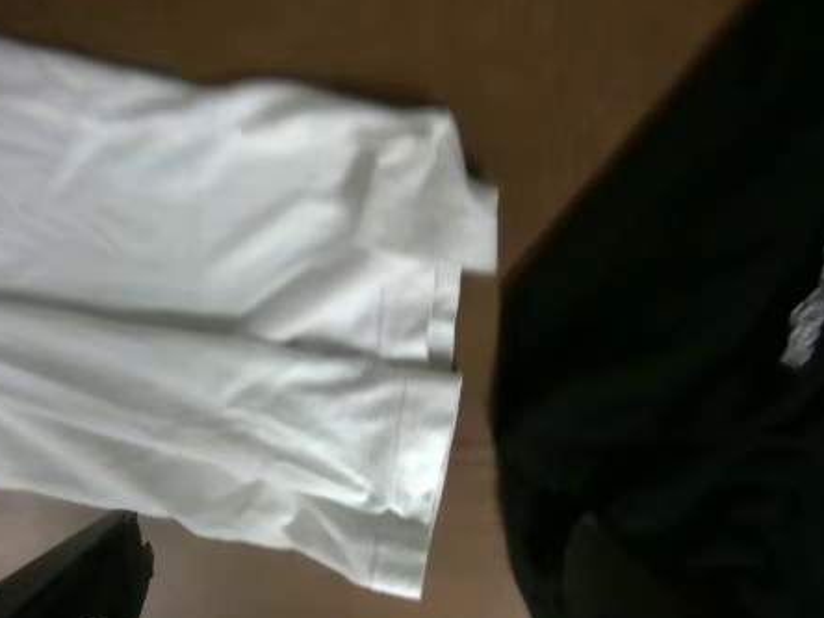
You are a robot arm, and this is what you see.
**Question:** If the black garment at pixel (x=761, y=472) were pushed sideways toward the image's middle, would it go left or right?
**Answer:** Left

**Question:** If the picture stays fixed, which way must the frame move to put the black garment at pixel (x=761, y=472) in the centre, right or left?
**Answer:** Right

